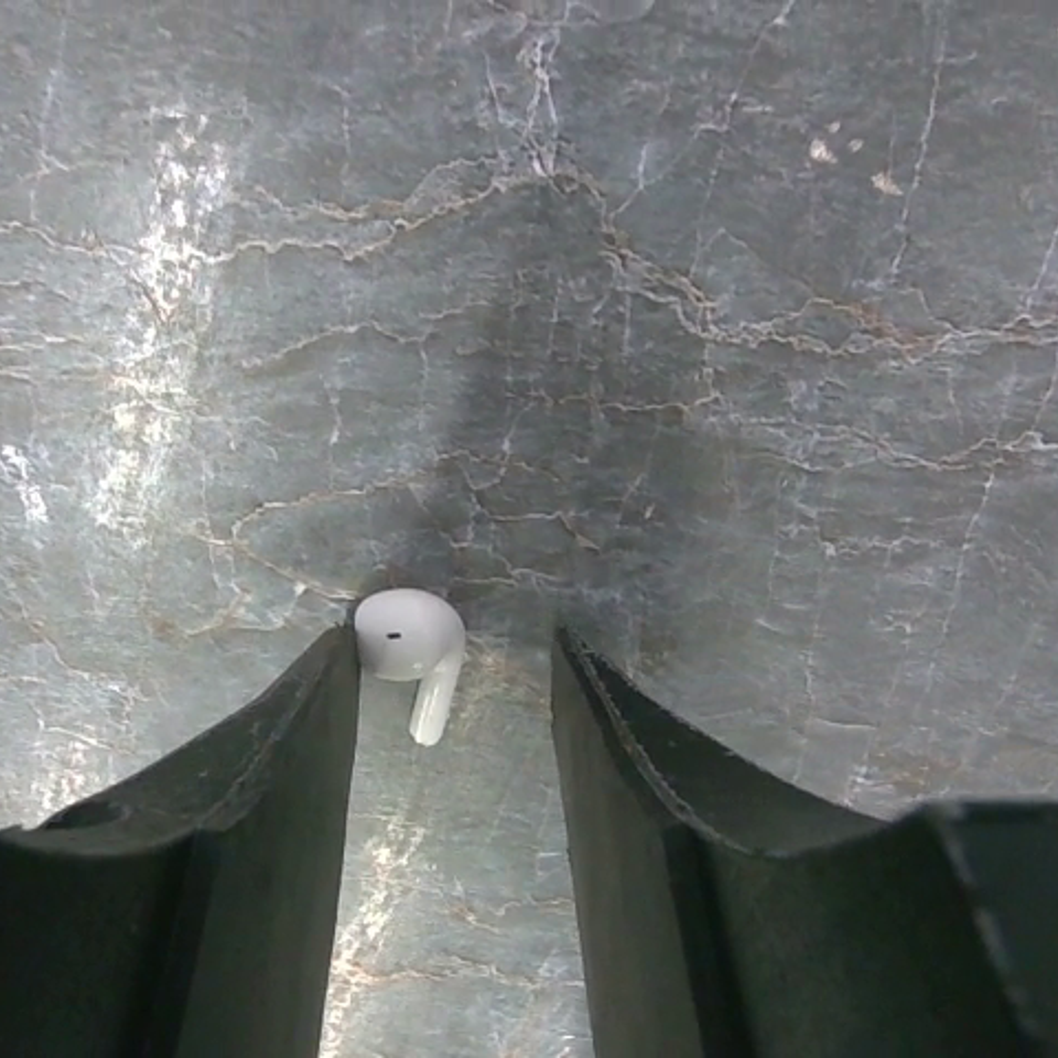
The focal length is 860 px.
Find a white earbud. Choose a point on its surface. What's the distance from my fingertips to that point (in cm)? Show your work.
Where the fingertips would meet: at (454, 651), depth ≈ 14.9 cm
White earbud: at (408, 629), depth ≈ 14.7 cm
Ahead = object depth - fingertip depth = 14.7 - 14.9 = -0.2 cm
Right of the fingertips ≈ -0.8 cm
Down from the fingertips ≈ -0.4 cm
Straight-line distance = sqrt(ahead^2 + right^2 + down^2) = sqrt((-0.2)^2 + (-0.8)^2 + (-0.4)^2) = 0.9 cm
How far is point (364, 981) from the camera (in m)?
0.184
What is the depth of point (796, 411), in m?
0.135
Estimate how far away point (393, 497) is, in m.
0.142
